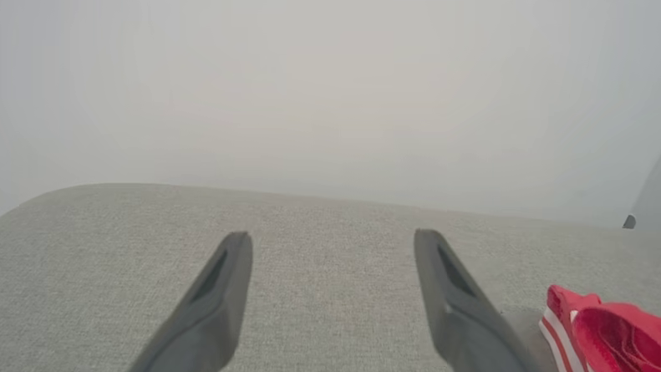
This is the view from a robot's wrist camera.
Camera distance of the surface at (137, 209)?
41.7 cm.
Between the surface at (246, 151) and the surface at (618, 229), what's closest to the camera?
The surface at (618, 229).
How much deeper does the surface at (139, 140) sit in the image than the surface at (339, 27)?
10.0 cm.
Report the depth value at the surface at (107, 127).
68.1 cm.
i need the depth for the surface at (180, 90)
64.6 cm.
